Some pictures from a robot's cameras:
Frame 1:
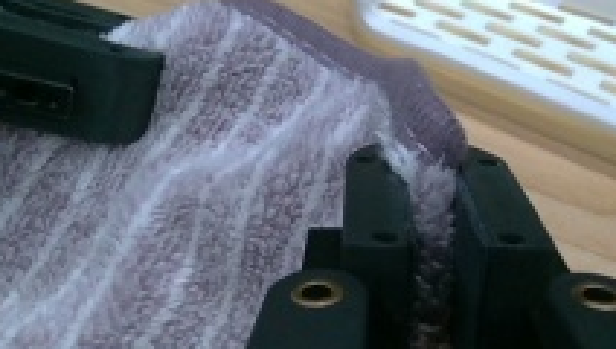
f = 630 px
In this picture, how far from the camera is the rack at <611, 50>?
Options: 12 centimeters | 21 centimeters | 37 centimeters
21 centimeters
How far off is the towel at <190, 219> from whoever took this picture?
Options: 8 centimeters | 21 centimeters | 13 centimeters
13 centimeters
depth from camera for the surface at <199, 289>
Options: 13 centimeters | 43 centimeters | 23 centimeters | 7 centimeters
13 centimeters
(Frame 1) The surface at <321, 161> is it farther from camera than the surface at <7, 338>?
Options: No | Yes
No
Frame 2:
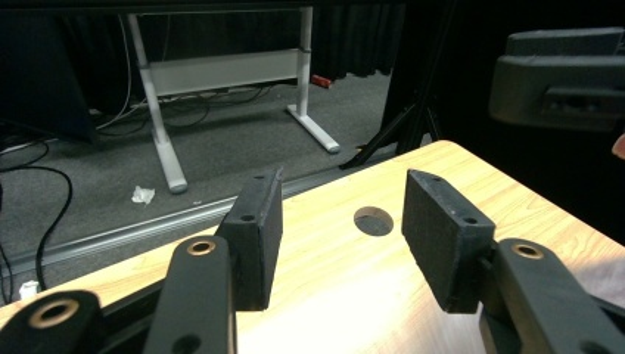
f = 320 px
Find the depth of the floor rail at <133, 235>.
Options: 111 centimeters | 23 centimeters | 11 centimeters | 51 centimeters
111 centimeters
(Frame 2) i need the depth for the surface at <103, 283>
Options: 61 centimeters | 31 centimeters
31 centimeters
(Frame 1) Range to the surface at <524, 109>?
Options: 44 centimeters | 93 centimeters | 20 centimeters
20 centimeters
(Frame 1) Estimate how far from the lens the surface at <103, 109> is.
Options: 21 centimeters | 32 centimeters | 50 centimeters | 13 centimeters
13 centimeters
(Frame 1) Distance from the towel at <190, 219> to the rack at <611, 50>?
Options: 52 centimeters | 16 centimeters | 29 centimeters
16 centimeters
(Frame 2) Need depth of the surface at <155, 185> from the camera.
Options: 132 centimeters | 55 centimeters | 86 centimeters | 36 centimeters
132 centimeters
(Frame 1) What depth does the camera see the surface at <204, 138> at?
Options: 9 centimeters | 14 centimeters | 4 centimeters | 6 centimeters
14 centimeters
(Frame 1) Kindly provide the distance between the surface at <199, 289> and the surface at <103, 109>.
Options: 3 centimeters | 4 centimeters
4 centimeters
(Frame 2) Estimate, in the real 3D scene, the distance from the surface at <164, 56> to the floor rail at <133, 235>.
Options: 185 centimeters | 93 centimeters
93 centimeters
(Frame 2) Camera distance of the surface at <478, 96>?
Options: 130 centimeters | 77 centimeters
130 centimeters
